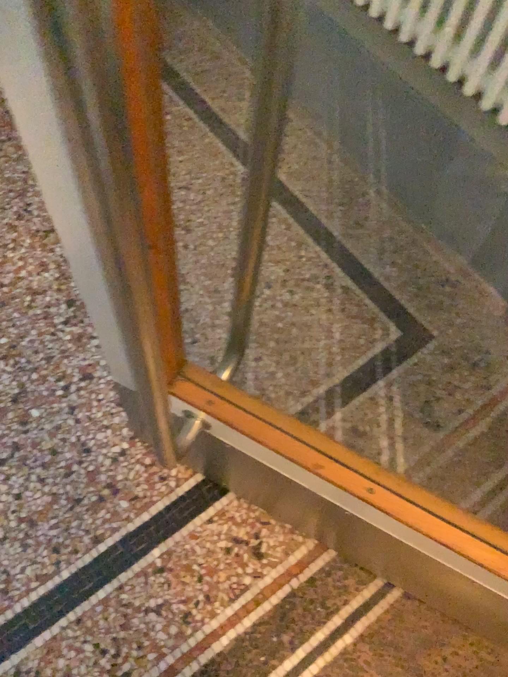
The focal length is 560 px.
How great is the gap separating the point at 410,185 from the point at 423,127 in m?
0.17

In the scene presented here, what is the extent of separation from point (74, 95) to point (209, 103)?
60.1 inches

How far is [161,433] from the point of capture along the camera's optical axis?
595 millimetres

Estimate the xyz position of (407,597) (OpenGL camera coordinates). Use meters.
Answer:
(0.29, -0.51, -1.07)

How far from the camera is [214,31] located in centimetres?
179

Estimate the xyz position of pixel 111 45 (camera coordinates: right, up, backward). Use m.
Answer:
(-0.05, 0.11, -0.21)

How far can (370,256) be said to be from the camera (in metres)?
1.44

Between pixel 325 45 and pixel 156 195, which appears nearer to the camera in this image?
pixel 156 195

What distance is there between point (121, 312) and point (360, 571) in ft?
2.66

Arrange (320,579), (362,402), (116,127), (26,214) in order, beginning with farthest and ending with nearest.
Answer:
1. (26,214)
2. (362,402)
3. (320,579)
4. (116,127)

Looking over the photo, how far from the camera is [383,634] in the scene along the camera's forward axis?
3.40ft

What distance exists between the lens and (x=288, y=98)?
5.23 ft

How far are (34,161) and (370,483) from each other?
21.4 inches

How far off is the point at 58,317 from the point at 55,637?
66 cm

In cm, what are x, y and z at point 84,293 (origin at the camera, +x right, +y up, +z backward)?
(-20, 4, -65)

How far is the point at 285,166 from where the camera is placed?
157 centimetres

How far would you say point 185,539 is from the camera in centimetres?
109

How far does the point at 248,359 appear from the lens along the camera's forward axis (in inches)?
50.3

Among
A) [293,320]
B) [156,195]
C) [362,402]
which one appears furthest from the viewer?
[293,320]

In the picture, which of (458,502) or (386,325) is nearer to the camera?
(458,502)

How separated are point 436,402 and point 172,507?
2.03 ft

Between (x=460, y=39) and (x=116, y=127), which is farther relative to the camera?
(x=460, y=39)

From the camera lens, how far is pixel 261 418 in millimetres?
763
